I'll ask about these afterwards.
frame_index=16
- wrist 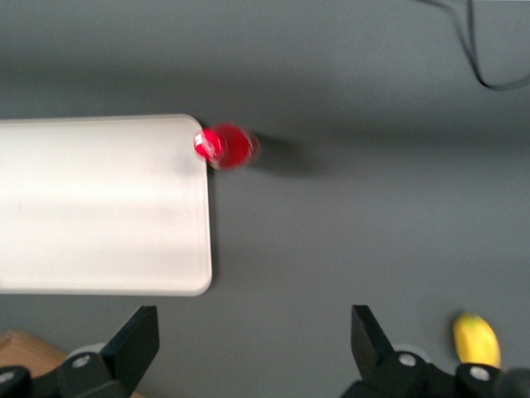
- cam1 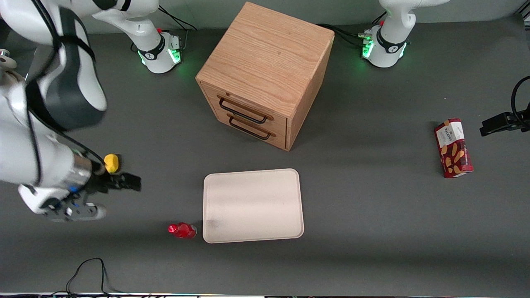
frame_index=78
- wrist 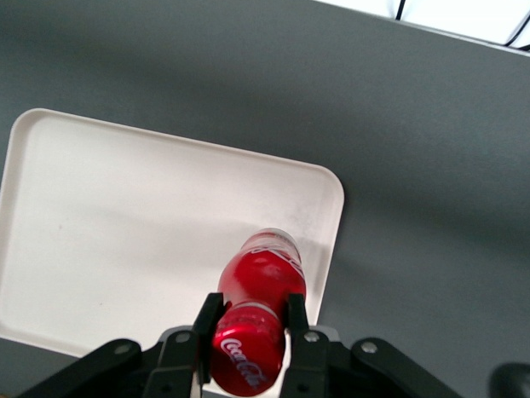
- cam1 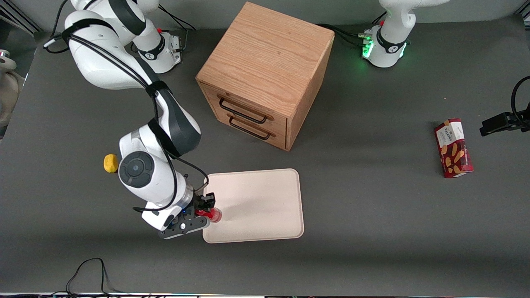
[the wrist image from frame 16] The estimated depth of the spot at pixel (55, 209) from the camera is 51.6 centimeters.
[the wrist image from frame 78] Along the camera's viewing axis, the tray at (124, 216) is 37.3 centimeters out.
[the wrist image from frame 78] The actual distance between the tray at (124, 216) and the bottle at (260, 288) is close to 27.5 centimeters.
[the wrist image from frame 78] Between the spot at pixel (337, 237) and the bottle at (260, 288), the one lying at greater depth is the spot at pixel (337, 237).
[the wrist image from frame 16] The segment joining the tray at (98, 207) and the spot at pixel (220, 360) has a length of 30.9 centimeters.
